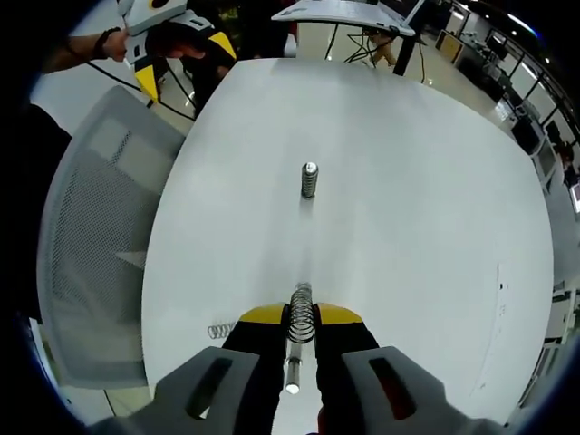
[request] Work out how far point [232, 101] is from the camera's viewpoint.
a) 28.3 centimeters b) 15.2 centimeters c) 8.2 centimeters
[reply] a
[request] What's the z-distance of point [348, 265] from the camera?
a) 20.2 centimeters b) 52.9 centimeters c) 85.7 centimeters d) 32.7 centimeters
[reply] a
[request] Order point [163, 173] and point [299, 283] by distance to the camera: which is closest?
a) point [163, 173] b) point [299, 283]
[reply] b
